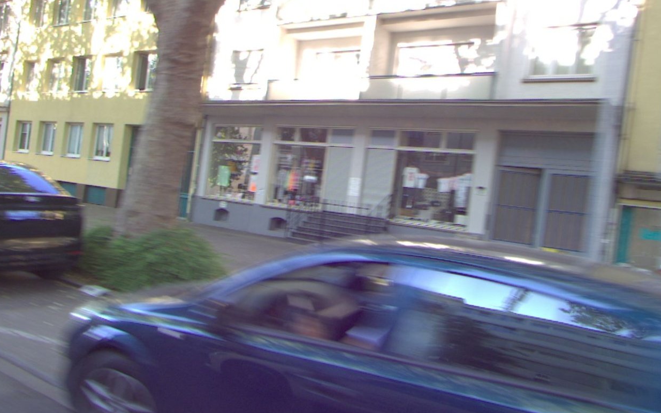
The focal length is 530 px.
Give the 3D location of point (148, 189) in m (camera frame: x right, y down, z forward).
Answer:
(-2.70, -0.24, 7.90)

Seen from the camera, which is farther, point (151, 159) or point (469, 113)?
point (469, 113)

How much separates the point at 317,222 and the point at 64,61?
19.4 meters

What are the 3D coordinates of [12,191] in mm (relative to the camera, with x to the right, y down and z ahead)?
(-3828, -170, 6430)

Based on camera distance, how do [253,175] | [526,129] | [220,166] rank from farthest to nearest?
[220,166] > [253,175] > [526,129]

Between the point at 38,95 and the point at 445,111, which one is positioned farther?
the point at 38,95

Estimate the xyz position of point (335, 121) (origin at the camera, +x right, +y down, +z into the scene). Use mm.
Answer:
(202, -2875, 18674)

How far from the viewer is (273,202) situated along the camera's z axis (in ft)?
67.8

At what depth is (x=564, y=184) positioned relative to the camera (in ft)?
47.9

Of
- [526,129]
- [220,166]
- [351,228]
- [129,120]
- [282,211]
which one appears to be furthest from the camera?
[129,120]

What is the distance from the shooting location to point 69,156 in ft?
93.5

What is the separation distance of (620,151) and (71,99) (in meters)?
26.1

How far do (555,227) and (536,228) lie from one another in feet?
2.24

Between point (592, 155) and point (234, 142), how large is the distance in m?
13.4

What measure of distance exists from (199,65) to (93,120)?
21.3 meters

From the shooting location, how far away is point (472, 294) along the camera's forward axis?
2.71 meters

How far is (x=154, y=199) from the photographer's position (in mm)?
7911

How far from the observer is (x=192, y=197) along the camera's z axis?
73.7 feet

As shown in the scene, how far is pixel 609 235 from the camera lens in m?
13.5

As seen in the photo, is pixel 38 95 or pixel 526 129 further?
pixel 38 95

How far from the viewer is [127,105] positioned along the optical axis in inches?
1005

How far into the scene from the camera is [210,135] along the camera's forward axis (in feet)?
73.7

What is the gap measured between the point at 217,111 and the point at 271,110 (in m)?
2.86
